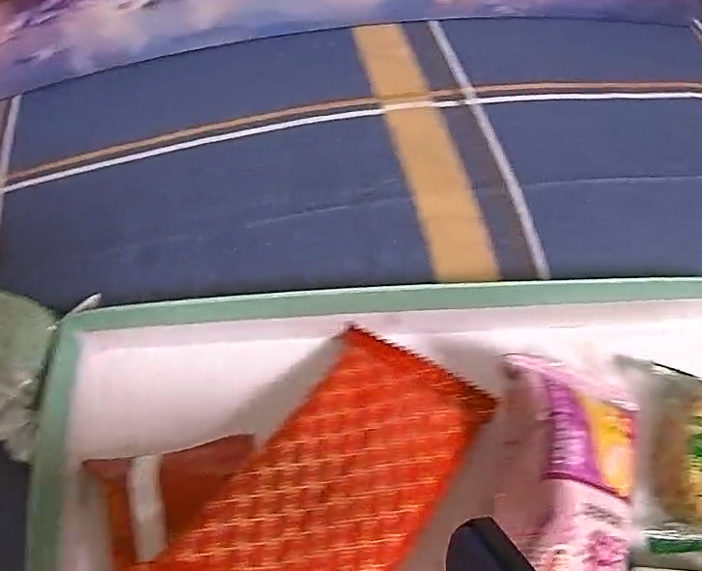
From the camera, how far is the surface at (484,1), in cm? Answer: Depth: 30.7 centimetres.
Determine the distance from the surface at (36,60) to the surface at (468,542). Use cm. Answer: Roughly 31.2 centimetres in a straight line.
How much extra distance from the camera does the surface at (135,413) have compared with the surface at (468,542), in cm? Answer: Roughly 10.7 centimetres.
